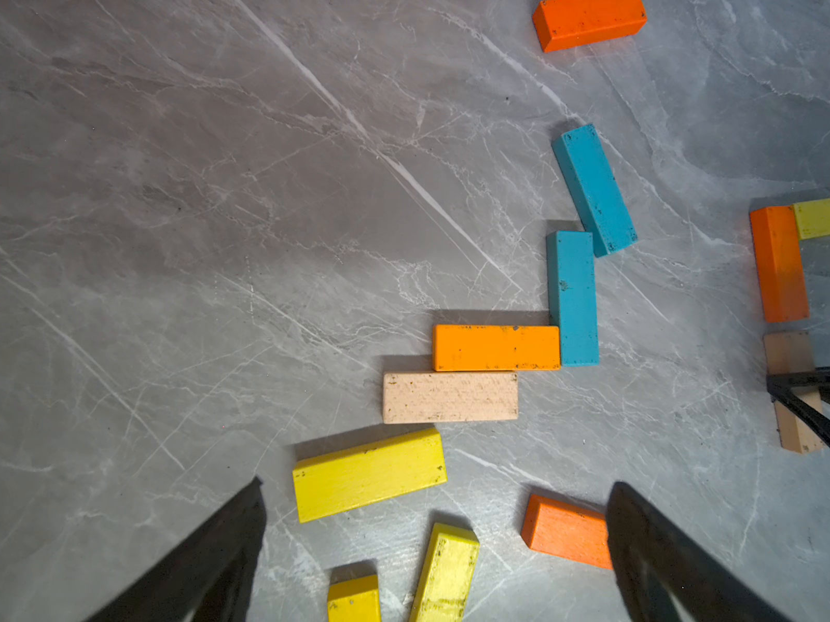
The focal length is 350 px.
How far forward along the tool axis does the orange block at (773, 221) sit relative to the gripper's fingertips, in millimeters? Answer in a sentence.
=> Ignoring sideways offset, the orange block at (773, 221) is ahead of the fingertips along the tool axis by 221 mm.
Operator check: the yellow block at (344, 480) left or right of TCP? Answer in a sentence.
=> With the gripper as reference, the yellow block at (344, 480) sits to the left.
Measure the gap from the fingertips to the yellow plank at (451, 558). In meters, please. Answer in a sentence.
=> The yellow plank at (451, 558) is located 0.151 m from the end effector's fingertips.
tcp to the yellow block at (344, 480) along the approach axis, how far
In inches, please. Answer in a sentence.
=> The yellow block at (344, 480) lies ahead of the gripper tips, along the gripper axis, by 3.0 in.
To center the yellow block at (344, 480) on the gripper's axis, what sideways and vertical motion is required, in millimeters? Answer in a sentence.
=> Move the gripper 56 mm to the left and 89 mm down.
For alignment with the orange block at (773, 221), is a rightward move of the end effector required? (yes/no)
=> Yes
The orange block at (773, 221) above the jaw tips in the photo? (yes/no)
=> Yes.
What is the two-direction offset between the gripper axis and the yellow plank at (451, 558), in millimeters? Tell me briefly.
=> Go 8 mm to the right and 137 mm down.
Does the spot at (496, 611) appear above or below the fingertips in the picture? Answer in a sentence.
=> In the picture, the spot at (496, 611) is below the fingertips.
